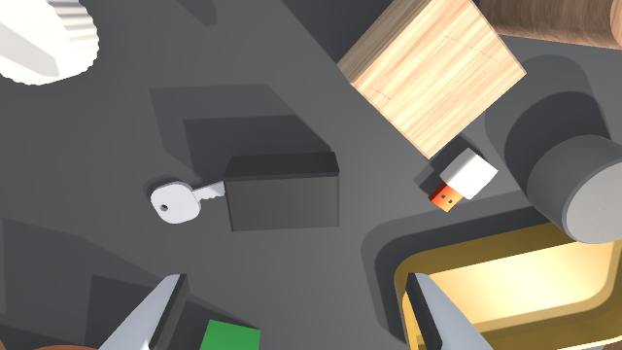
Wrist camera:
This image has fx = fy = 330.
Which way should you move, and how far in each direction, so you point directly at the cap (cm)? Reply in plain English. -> 8.8 cm left and 5.7 cm up should do it.
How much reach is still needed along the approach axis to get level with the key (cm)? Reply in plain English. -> Roughly 7.3 cm.
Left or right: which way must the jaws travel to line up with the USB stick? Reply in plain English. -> Right.
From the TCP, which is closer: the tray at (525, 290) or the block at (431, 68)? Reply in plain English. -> Closer one's the block.
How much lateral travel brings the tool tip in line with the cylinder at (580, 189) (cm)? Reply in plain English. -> It comes to 12.0 cm right.
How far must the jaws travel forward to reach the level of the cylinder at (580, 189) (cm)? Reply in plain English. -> Something like 5.3 cm.
